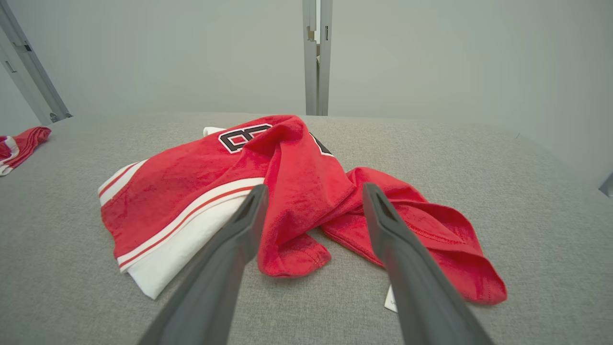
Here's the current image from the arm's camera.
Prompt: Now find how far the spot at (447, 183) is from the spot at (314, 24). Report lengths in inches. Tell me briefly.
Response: Looks like 22.1 inches.

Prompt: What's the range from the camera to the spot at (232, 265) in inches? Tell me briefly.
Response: Somewhere near 2.8 inches.

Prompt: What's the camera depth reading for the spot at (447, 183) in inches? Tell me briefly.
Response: The camera is 11.6 inches from the spot at (447, 183).

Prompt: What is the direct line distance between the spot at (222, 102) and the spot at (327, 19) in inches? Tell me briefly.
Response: ~16.5 inches

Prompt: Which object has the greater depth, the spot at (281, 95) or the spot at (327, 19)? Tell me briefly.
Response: The more distant is the spot at (281, 95).

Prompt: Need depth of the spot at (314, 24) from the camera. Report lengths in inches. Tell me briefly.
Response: Maybe 25.2 inches.

